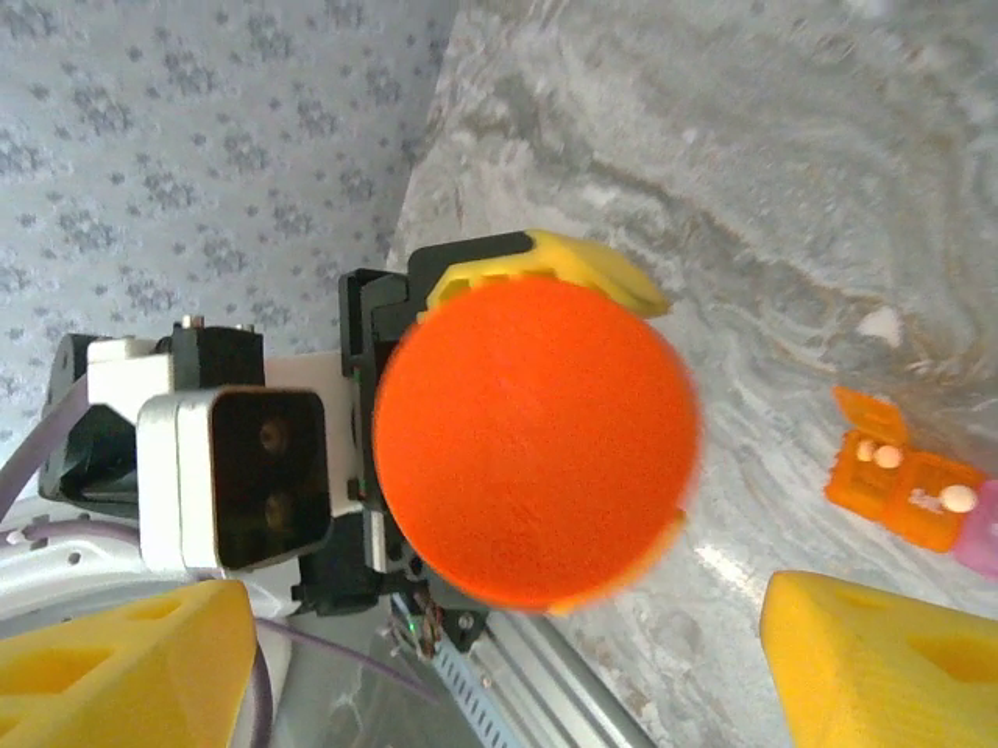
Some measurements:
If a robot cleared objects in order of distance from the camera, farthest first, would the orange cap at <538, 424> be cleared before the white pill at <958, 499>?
no
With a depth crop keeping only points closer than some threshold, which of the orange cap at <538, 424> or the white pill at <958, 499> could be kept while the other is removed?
the orange cap
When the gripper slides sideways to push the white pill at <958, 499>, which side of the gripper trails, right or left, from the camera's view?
left
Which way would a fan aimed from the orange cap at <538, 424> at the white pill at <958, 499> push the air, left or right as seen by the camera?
right
